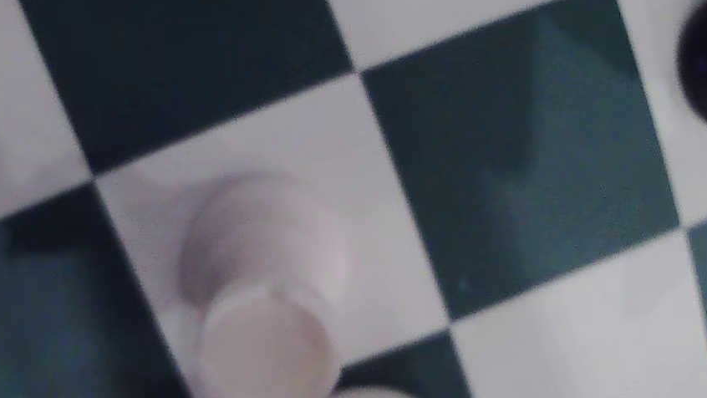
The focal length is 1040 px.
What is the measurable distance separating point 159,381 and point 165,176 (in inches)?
1.12

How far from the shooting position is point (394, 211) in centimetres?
13.2

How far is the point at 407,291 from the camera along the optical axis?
0.444 ft

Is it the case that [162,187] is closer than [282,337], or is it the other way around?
[282,337]

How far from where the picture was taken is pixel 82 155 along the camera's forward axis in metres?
0.13

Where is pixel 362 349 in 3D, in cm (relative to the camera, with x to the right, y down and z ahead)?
(0.1, 2.0, 13.7)

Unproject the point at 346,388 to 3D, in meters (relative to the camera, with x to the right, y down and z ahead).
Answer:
(-0.001, 0.026, 0.138)

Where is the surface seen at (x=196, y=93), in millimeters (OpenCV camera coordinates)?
(-19, -13, 126)

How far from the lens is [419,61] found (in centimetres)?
12.8

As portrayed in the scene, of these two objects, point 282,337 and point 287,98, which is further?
point 287,98

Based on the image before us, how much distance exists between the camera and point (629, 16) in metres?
0.13

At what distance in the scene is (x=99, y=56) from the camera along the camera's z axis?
0.12m

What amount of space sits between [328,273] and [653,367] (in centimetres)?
5.3

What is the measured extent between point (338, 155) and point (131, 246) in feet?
0.09

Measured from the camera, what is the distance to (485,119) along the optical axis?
5.14 inches

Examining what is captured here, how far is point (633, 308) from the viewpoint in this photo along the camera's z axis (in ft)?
0.46

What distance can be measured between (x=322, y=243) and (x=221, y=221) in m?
0.01

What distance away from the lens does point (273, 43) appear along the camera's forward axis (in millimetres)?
126

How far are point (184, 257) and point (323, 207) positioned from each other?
0.73 inches

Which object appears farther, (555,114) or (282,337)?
(555,114)

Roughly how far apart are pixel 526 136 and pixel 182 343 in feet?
0.17
